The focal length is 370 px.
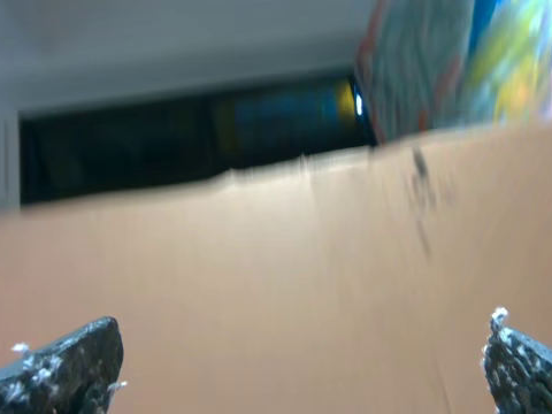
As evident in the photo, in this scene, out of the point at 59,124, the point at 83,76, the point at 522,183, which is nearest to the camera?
the point at 522,183

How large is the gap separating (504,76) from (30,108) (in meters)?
2.97

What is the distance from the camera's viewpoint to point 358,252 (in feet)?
2.35

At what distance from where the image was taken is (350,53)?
274.6 centimetres

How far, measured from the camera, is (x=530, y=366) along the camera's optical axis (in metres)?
0.07

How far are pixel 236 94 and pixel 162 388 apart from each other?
249.1 centimetres

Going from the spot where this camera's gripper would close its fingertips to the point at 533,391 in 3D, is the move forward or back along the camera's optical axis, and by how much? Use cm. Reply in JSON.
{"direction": "back", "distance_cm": 2.2}

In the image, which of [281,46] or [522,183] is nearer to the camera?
[522,183]

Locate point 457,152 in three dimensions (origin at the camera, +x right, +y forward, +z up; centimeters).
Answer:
(39.6, 78.2, 11.9)

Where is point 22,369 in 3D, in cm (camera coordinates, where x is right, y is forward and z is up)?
(-4.4, 6.9, -2.9)

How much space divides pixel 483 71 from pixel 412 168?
0.96m

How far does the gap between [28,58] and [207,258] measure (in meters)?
2.41

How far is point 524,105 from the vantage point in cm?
124.2

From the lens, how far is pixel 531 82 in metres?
1.19

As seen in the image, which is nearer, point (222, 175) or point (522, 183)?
point (522, 183)

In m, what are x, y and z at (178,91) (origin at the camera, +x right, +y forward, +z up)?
(-0.715, 2.850, 0.859)

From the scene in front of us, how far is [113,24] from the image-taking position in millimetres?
2290

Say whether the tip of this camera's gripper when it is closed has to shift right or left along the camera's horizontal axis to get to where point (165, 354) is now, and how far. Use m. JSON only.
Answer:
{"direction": "left", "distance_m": 0.197}

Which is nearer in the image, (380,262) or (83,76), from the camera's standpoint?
(380,262)

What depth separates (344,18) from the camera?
2.46 metres

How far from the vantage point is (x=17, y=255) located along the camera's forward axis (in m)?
0.71

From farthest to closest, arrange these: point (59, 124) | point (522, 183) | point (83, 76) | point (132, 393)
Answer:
point (59, 124), point (83, 76), point (522, 183), point (132, 393)

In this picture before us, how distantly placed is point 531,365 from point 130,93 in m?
3.05

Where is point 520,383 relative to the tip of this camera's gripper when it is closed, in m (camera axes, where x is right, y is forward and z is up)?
(0.046, -0.018, -0.005)

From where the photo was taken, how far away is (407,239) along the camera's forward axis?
28.58 inches

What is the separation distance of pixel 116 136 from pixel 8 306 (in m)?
2.27

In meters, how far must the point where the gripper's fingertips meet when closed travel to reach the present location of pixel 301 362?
0.61
